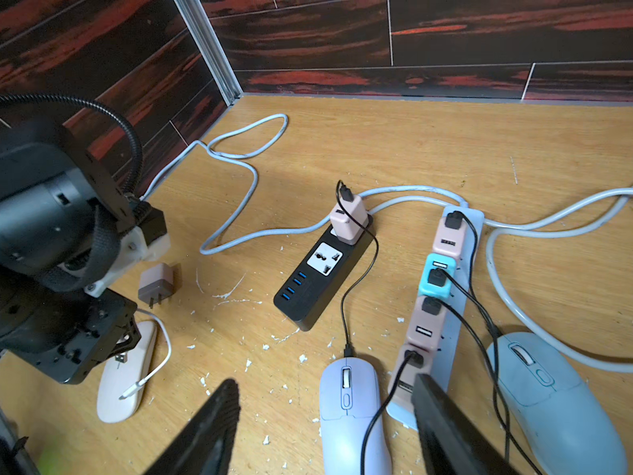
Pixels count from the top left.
Should you shift left or right to be lined up with the pink charger at pixel (155,283)?
Answer: left
What move in the plane perpendicular to the gripper's axis makes the tool tip face the lilac mouse at pixel (350,407) head-on? Give it in m. Just the number. Count left and up as positive.
Answer: [-0.022, -0.142]
Which vertical way does the arm shift, in its camera's picture, to aim straight at the pale blue mouse at pixel (553,398)?
Answer: down
Does the TCP fall short of the pink charger at pixel (155,283) after 0.1 m along its heading?
Answer: yes
Tell me whether the slim pale pink wireless mouse at pixel (117,386) or the black power strip at pixel (305,299) is closer to the end effector's fingertips.
Answer: black power strip
Is the pale blue mouse at pixel (553,398) to the gripper's left or to its right?
Answer: right
Work out how far the lilac mouse at pixel (350,407) is from the camera's viewpoint. Give it in m. Just the number.
Answer: 0.236
How far past the fingertips, in the pointing direction, is the pale blue mouse at pixel (553,398)? Give it in m. Just the number.
Answer: 0.072
